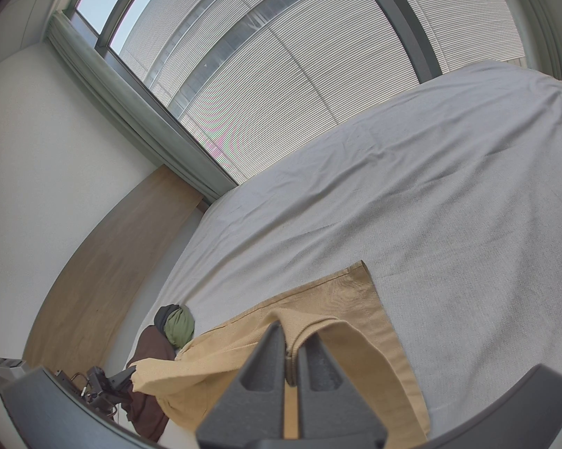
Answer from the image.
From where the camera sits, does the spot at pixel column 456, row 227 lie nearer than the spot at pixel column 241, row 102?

yes

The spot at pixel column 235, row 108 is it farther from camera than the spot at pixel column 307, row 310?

yes

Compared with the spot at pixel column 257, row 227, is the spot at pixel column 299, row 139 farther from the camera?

yes

